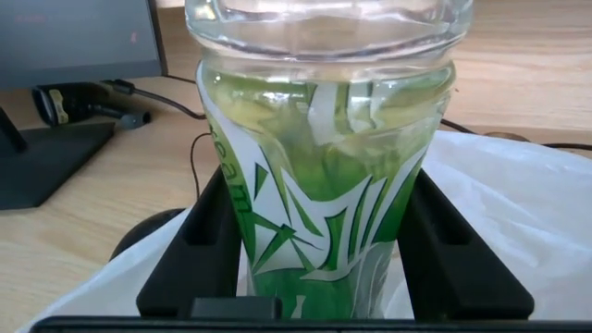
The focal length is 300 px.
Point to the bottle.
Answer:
(323,176)

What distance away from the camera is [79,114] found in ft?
1.492

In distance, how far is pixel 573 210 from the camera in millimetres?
231

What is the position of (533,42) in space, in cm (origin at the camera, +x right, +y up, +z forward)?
(23.9, 12.4, 30.1)

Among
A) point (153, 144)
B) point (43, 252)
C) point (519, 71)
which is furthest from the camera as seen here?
point (153, 144)

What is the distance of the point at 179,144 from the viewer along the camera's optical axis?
1.260 ft

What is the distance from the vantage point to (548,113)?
333 millimetres

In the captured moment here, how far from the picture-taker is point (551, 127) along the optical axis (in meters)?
0.338

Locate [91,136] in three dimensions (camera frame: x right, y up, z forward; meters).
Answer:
(-0.267, 0.039, 0.396)

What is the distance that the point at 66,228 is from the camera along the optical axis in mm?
275

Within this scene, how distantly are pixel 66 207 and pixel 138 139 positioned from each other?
13.1 cm

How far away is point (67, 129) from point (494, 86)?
546 mm

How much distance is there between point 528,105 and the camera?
1.097 feet

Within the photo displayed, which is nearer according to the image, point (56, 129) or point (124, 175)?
point (124, 175)

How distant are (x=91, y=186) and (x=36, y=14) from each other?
6.60 inches

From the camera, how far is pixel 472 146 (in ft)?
0.977

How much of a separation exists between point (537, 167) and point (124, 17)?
15.76 inches

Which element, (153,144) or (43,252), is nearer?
(43,252)
